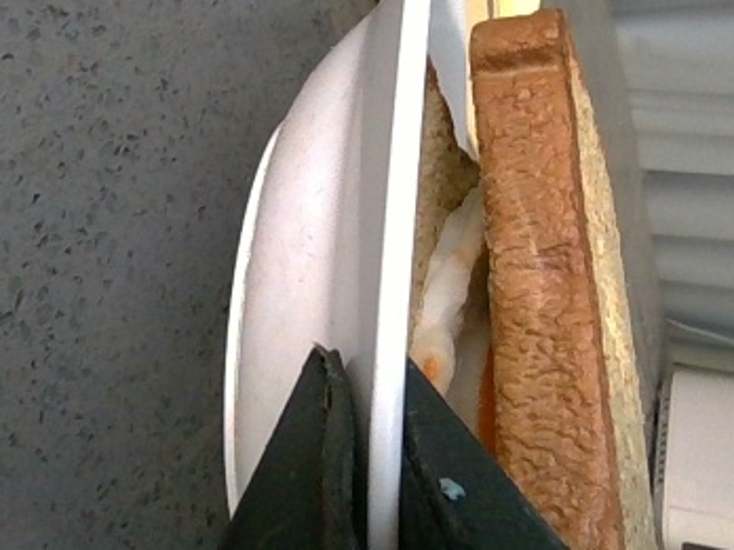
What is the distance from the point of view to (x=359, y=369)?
9.1cm

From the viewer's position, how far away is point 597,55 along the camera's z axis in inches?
26.99

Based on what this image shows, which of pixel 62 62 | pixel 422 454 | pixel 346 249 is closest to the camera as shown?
pixel 422 454

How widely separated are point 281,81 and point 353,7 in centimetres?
5.5

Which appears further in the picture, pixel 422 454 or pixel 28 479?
pixel 28 479

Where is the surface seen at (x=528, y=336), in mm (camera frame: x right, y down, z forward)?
(22, 8, 123)

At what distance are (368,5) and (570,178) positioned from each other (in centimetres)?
16.2

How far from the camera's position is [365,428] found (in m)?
0.085

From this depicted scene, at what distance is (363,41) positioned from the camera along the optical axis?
124 mm

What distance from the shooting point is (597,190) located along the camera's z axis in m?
0.141

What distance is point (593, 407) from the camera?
119mm

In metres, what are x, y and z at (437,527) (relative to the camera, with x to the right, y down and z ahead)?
(0.006, 0.021, 0.074)

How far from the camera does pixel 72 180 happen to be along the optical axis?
0.152 meters

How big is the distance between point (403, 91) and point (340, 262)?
26 mm

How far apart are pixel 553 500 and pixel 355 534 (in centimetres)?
4.2

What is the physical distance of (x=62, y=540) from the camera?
0.516 ft

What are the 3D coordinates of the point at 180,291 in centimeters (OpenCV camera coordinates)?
(-4.1, 0.4, 18.4)

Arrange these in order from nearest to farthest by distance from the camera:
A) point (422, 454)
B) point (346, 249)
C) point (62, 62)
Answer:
point (422, 454) < point (346, 249) < point (62, 62)

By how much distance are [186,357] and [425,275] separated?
0.077 metres

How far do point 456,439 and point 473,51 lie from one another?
7.3 cm

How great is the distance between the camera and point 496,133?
132 millimetres

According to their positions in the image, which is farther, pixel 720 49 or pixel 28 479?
pixel 720 49
